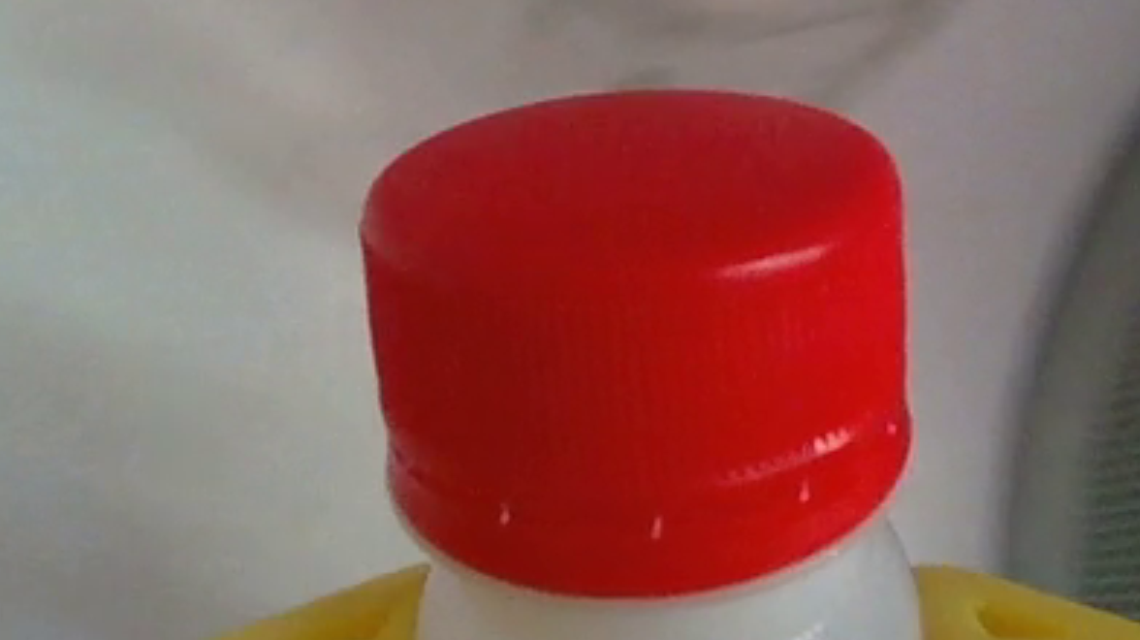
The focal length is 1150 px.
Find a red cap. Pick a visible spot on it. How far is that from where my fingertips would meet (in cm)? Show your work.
Where the fingertips would meet: pixel (683, 624), depth: about 9.4 cm
Red cap: pixel (635, 295), depth: about 5.9 cm
Ahead = object depth - fingertip depth = 5.9 - 9.4 = -3.5 cm
Right of the fingertips: about -0.3 cm
Down from the fingertips: about -3.0 cm
Straight-line distance = sqrt(ahead^2 + right^2 + down^2) = sqrt((-3.5)^2 + (-0.3)^2 + (-3.0)^2) = 4.6 cm
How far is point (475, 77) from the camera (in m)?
0.145
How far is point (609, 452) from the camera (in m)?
0.061
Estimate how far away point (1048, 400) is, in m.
0.231
